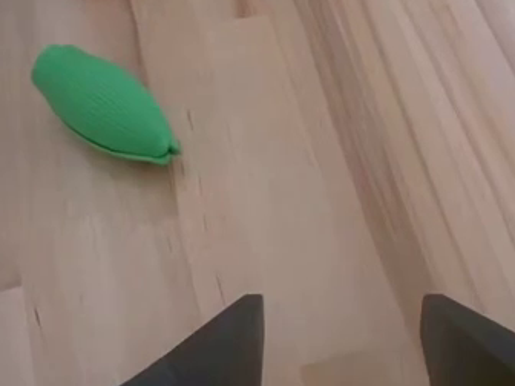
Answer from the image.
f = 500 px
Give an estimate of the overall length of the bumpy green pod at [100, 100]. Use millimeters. 93
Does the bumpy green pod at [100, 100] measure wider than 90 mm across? no
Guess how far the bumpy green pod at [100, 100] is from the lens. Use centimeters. 27.9
